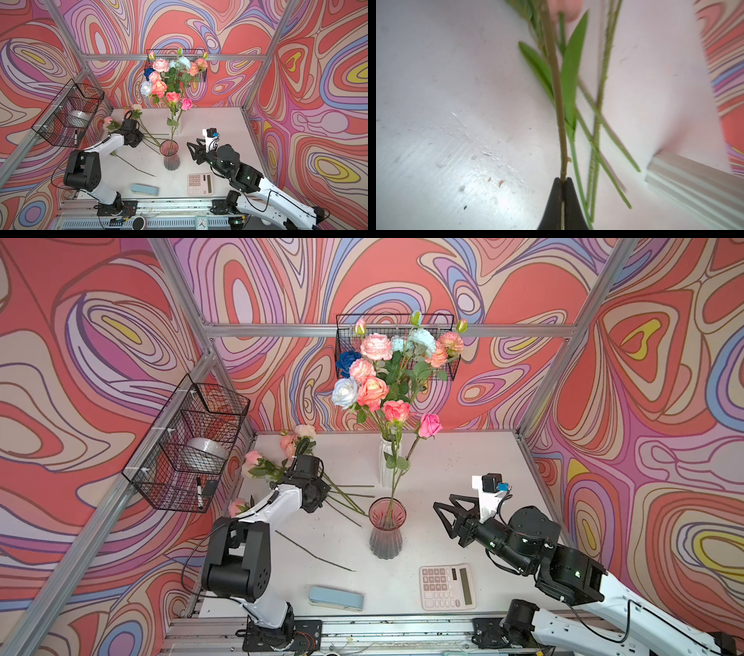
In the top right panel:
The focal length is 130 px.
> Are the camera and the table at (479, 158) separated by more than 0.07 m? Yes or no?
Yes
> Could you estimate how far point (593, 10) is from the camera in meters?
0.153
> Does point (547, 141) lie farther from the camera than point (425, 135)? Yes or no?
Yes
> Depth to point (573, 175), please. Give it in meters.
0.176
> which is nearer, point (579, 86) or point (648, 117)
point (579, 86)
> Quick check: how far is the table at (479, 158) from point (593, 10) in meters?
0.199
